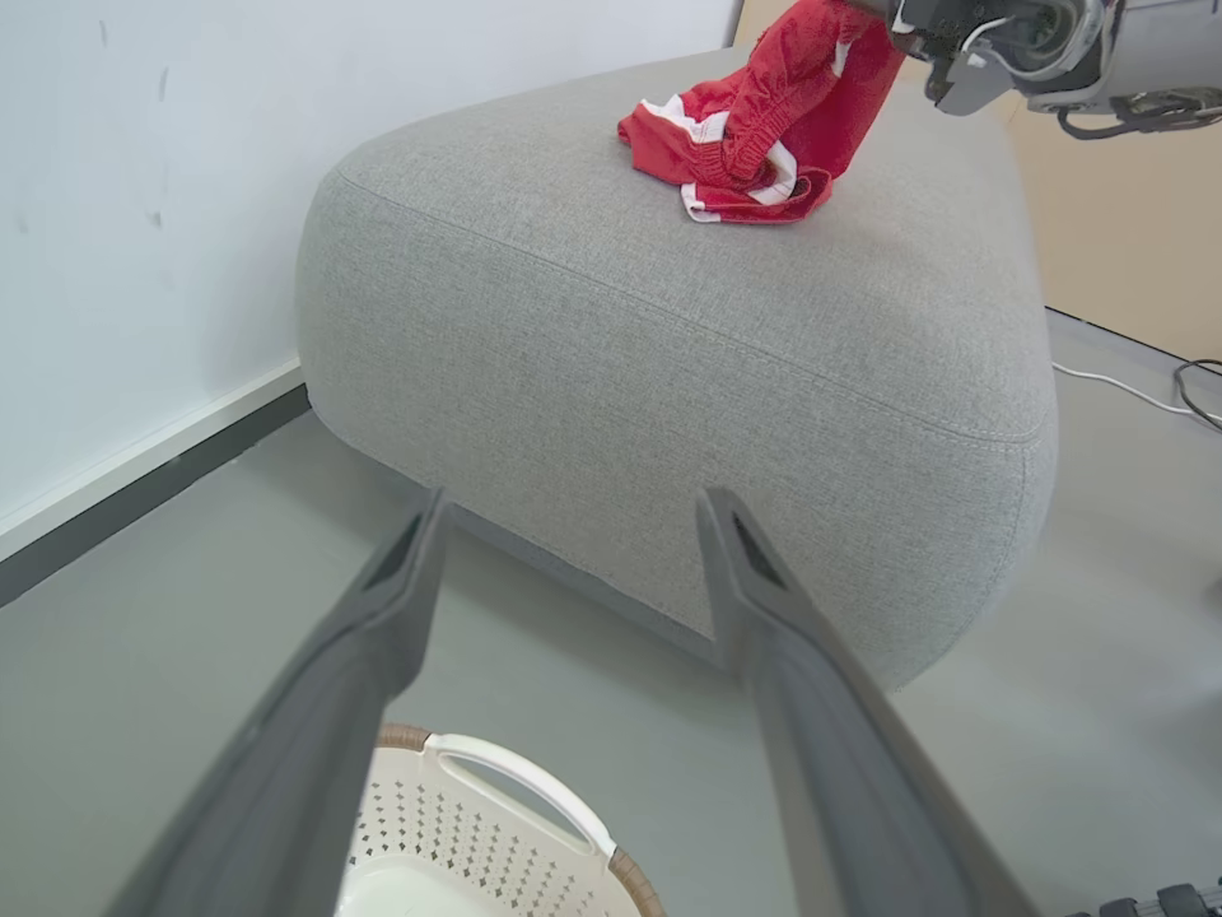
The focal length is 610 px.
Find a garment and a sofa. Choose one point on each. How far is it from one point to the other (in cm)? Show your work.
Garment: pixel (758, 129), depth ≈ 36.8 cm
Sofa: pixel (670, 331), depth ≈ 36.1 cm
Offset across the image ≈ 14.0 cm
Depth offset = 36.8 - 36.1 = 0.7 cm
Distance = √(offset across the image² + depth offset²) = √(14.0² + 0.7²) = 14.0 cm
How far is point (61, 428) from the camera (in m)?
0.464
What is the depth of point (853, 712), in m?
0.072
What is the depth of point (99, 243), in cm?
43.1
